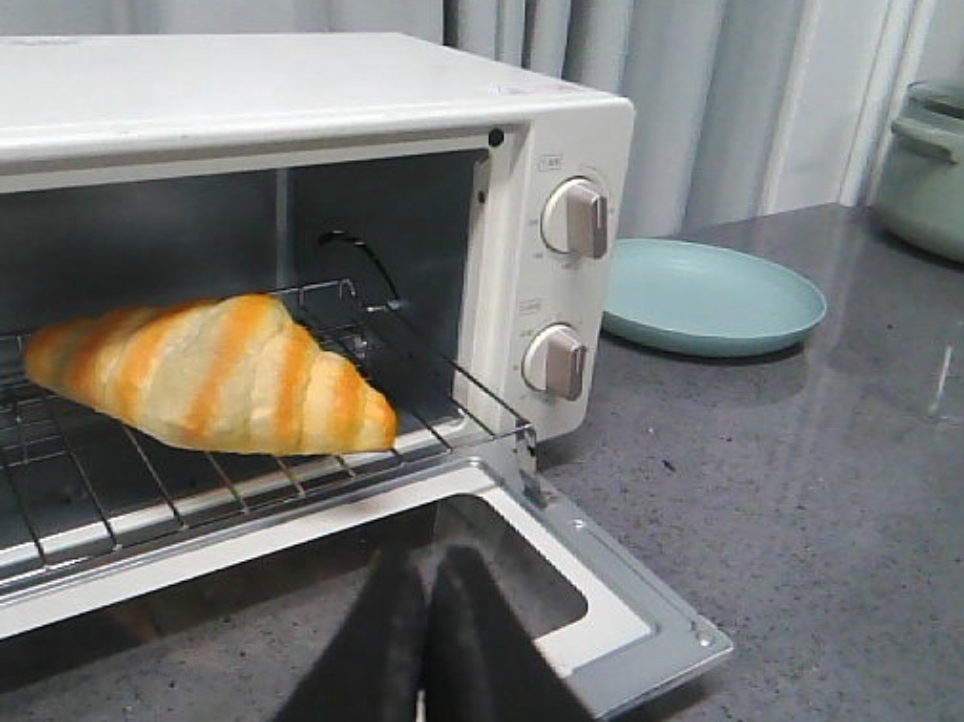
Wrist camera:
Measured only along the gripper's pointing direction, how far away from the fingertips is the bread? Report lengths in centimetres.
approx. 23.8cm
Sideways, where's the bread compared to the fingertips? Report lengths in centimetres.
8.2cm to the left
